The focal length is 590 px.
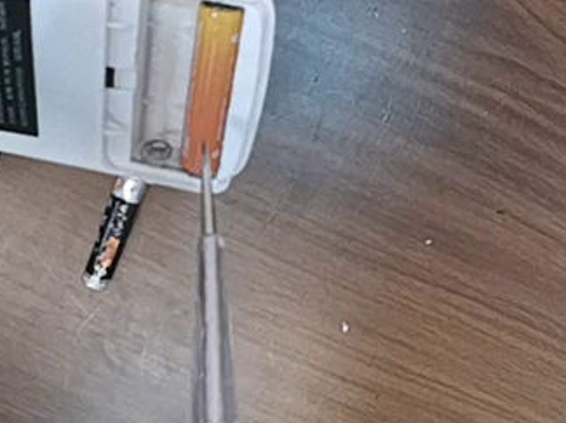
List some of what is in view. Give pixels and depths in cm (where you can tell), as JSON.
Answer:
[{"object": "orange battery", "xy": [213, 87], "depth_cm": 12.7}, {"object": "clear-handled screwdriver", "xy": [209, 331]}]

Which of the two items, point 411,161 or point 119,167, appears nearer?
point 119,167

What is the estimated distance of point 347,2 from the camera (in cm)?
18.5

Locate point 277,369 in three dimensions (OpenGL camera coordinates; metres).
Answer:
(-0.001, -0.058, -0.211)

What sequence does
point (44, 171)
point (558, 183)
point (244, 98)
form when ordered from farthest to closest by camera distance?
1. point (558, 183)
2. point (44, 171)
3. point (244, 98)

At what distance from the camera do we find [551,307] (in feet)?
0.72

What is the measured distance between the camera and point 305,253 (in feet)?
0.67

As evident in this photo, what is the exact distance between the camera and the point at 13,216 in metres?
0.19

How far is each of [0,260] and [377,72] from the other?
0.477 feet

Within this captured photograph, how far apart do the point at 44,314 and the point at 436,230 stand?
0.14 metres

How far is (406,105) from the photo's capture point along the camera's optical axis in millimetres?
195

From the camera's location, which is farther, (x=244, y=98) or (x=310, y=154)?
(x=310, y=154)

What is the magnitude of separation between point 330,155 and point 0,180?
0.368 feet

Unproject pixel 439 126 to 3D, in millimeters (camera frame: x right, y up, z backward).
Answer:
(54, 29, -198)

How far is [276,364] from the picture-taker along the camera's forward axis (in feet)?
0.69

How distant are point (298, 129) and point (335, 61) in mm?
25

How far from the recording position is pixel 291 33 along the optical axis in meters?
0.19

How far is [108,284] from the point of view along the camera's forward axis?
0.648 feet
